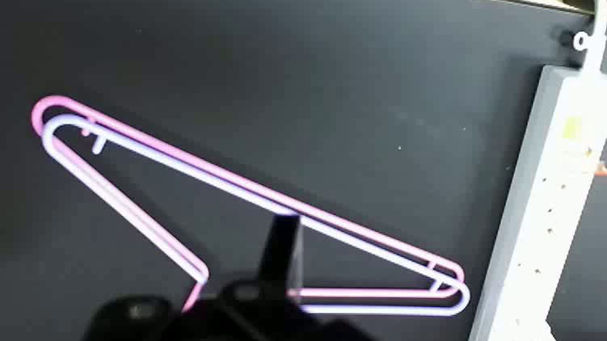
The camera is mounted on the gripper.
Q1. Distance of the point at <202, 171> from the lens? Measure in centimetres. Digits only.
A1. 47.5

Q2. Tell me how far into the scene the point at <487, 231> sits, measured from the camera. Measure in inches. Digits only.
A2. 20.5

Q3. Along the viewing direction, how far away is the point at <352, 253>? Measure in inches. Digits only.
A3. 20.5

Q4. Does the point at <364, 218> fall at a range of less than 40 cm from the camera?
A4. Nope

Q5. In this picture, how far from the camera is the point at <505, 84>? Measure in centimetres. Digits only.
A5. 46.3

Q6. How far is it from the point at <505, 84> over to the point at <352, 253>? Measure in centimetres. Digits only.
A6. 19.4

